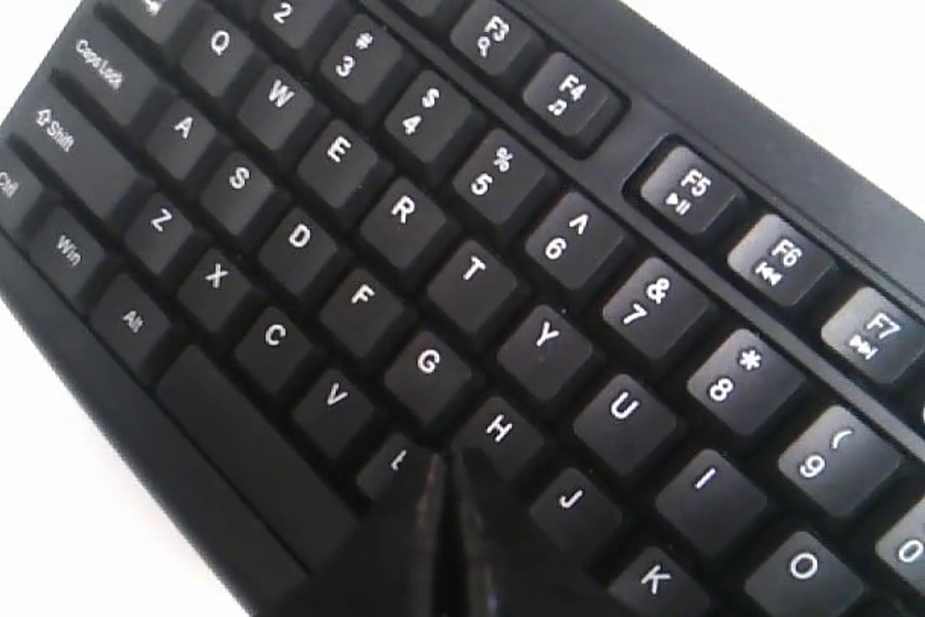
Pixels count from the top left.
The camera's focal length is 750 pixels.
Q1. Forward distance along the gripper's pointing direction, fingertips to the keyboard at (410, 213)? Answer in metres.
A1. 0.048 m

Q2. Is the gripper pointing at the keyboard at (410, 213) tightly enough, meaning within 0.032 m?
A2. No

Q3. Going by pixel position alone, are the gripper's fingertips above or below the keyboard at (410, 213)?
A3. Below

